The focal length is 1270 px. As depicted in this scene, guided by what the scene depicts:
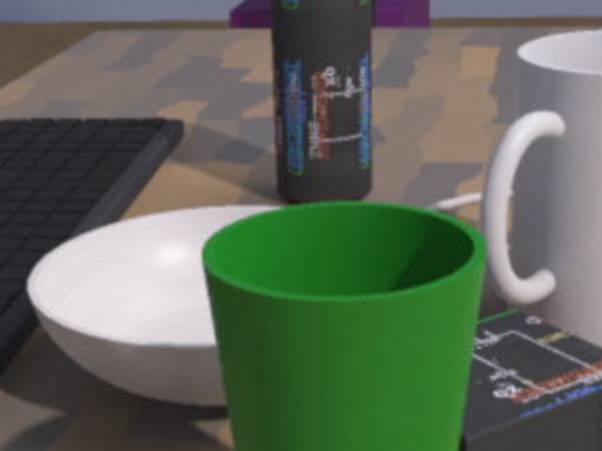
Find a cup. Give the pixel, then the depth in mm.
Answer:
(345,405), 310 mm

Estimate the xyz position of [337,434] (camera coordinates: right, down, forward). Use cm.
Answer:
(0.9, 5.2, 31.4)

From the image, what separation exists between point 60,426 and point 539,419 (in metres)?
0.176

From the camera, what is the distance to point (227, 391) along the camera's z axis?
0.333 metres

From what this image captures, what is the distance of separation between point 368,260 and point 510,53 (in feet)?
2.325

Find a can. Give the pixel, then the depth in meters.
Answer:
[322, 70], 0.669 meters

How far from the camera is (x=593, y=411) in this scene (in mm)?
424

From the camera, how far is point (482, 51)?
1.055 m

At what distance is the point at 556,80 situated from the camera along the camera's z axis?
490 mm

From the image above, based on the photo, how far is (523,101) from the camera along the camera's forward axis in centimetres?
51.0

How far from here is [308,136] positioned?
68.2cm

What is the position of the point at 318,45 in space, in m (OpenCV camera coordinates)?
(0.008, -0.092, 0.664)

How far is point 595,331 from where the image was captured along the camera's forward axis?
0.511 metres

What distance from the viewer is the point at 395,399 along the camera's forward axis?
1.022ft
